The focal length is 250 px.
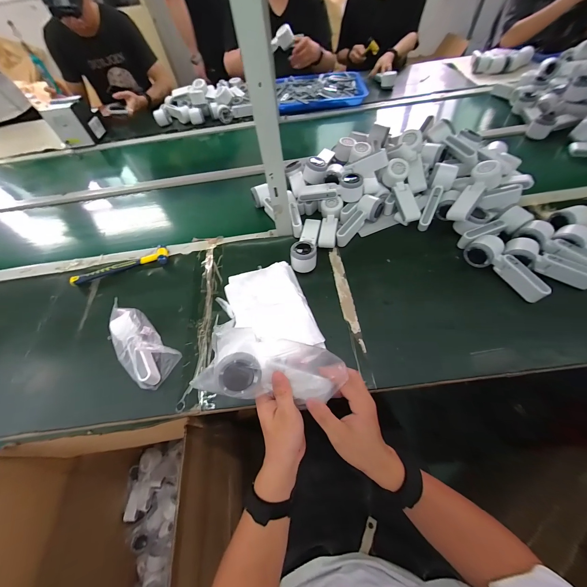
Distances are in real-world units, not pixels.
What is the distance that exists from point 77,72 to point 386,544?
2139mm

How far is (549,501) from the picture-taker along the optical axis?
0.771 meters

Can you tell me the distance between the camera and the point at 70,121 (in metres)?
1.009

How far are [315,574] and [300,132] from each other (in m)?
1.398

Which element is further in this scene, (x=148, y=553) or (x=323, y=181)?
(x=148, y=553)

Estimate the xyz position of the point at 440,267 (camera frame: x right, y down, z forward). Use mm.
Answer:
(371, -67, 641)

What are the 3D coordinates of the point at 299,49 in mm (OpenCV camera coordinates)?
(23, -1016, 1058)

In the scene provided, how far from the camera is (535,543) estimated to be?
85.4cm

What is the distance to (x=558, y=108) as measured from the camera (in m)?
0.828

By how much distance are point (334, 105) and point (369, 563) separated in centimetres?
136.6

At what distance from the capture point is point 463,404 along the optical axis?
1190mm

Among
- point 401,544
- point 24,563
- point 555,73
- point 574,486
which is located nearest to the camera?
point 401,544

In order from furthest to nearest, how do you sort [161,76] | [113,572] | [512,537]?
[161,76]
[113,572]
[512,537]

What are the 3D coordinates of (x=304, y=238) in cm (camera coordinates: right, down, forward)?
(2.7, -13.6, 62.6)

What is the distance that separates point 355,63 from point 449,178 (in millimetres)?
1252

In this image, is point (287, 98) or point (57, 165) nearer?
point (287, 98)

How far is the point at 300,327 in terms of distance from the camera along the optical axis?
18.96 inches

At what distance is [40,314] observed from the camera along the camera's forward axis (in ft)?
2.042

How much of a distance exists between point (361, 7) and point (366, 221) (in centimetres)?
136.2

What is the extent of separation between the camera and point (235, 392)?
32.2 centimetres

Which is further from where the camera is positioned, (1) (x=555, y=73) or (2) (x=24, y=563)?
(1) (x=555, y=73)

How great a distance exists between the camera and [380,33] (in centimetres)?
126.4

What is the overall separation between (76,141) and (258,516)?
4.752 ft
